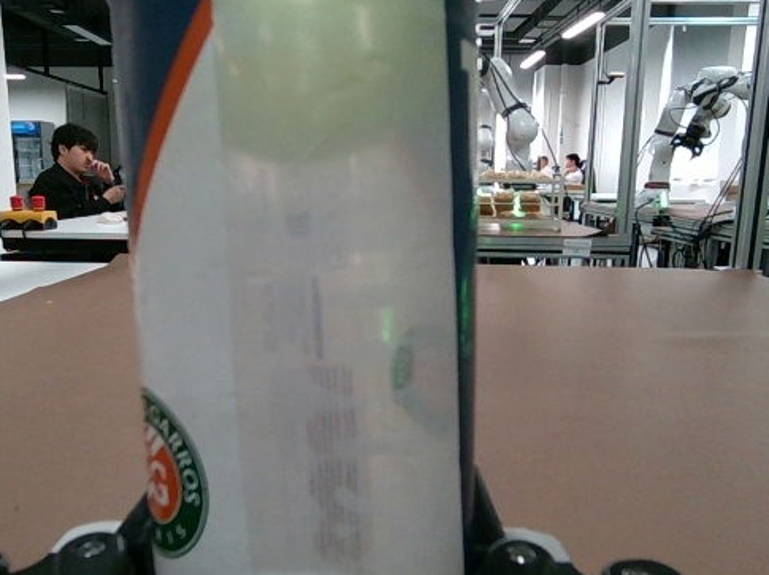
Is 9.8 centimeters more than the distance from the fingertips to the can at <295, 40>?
no
